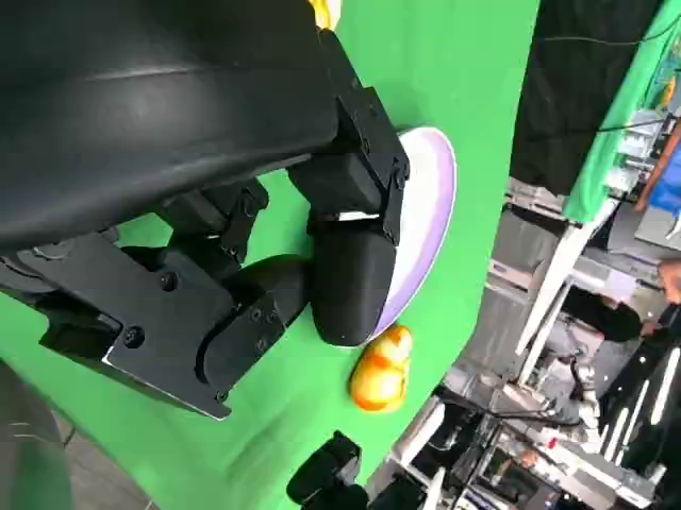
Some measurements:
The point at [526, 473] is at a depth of 303 cm.
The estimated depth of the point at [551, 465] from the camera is 275 cm.
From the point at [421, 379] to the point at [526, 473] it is 294 cm.
